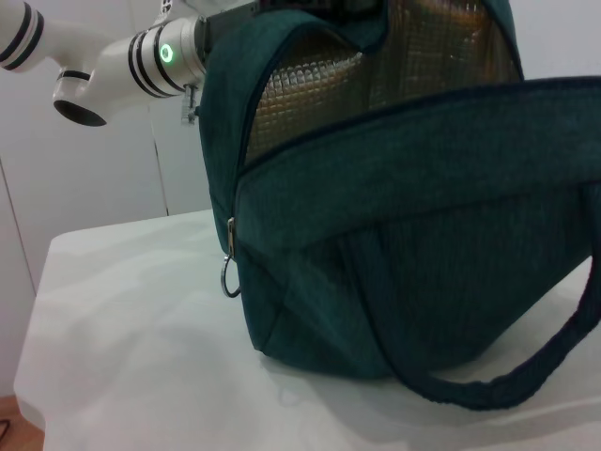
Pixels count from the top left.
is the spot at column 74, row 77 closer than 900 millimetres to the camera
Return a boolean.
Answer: True
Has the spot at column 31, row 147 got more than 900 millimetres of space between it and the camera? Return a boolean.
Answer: True
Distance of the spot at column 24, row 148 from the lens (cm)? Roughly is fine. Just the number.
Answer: 123
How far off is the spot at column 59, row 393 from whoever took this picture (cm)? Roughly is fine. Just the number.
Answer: 38
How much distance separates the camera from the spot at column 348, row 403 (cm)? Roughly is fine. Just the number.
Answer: 36
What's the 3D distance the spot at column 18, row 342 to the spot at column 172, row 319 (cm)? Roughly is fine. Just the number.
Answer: 116
